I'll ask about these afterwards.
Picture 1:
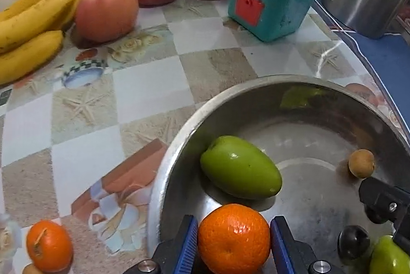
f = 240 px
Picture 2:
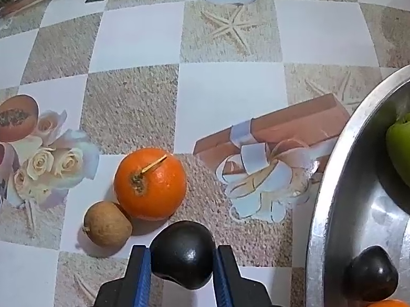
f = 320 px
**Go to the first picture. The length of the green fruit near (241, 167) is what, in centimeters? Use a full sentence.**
A ruler laid along the green fruit near (241, 167) would read about 5.5 cm.

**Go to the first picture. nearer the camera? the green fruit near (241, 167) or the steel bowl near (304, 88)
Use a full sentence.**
Between the steel bowl near (304, 88) and the green fruit near (241, 167), the nearer to the camera turns out to be the green fruit.

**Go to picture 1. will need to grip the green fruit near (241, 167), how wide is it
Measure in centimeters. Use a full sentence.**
From the image, the width of the green fruit near (241, 167) is estimated at 3.7 cm.

